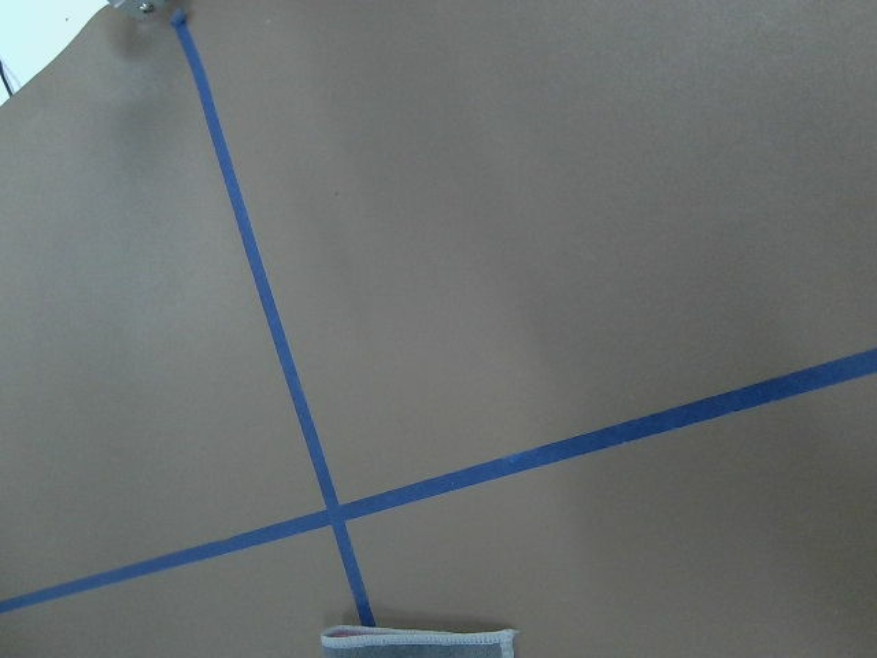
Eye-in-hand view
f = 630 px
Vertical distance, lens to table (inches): 13.0
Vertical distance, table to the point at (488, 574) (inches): 0.0
